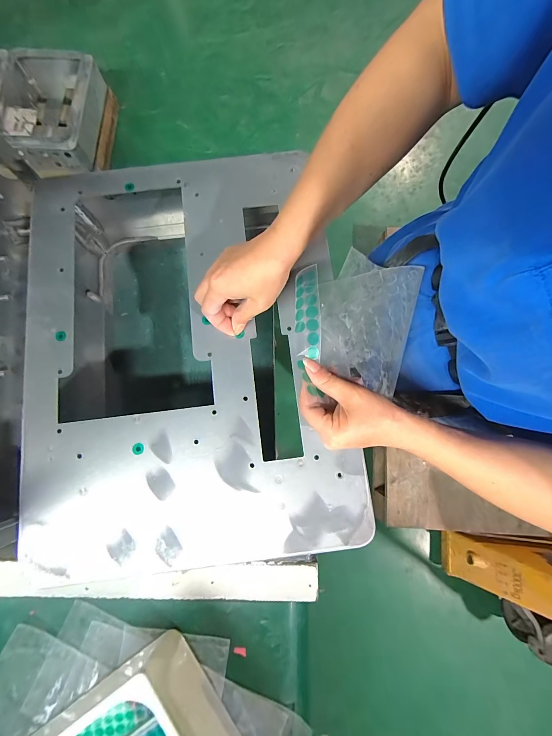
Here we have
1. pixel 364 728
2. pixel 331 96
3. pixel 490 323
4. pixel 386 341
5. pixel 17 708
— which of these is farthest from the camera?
pixel 331 96

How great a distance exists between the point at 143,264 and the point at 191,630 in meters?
0.532

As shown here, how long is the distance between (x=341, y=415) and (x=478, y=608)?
1293mm

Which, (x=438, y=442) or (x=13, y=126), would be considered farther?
(x=13, y=126)

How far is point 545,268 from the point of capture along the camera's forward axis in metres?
0.166

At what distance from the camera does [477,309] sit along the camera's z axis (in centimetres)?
22.1

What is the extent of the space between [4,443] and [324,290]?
1.625 feet

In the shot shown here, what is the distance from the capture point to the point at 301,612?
40.0 centimetres

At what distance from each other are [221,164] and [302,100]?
150.1 cm

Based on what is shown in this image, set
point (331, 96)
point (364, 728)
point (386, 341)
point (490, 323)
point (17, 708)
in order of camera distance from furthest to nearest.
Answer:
point (331, 96) → point (364, 728) → point (17, 708) → point (386, 341) → point (490, 323)

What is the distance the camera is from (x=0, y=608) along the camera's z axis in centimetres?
40.3

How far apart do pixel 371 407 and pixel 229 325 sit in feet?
0.549

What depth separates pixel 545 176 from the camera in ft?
0.523

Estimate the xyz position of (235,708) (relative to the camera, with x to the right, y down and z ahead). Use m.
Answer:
(-0.050, 0.420, 0.367)

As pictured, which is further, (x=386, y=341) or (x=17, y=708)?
(x=17, y=708)

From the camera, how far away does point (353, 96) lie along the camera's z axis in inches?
9.43

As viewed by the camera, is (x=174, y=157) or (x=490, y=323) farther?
(x=174, y=157)

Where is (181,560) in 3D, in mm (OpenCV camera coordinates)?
(-89, 181, 281)

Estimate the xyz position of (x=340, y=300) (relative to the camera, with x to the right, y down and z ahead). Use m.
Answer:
(0.068, -0.071, 0.314)

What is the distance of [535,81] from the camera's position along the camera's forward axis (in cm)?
18.8

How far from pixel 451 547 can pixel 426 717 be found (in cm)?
59.5

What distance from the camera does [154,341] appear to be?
47.1cm

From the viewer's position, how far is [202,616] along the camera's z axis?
1.278 feet
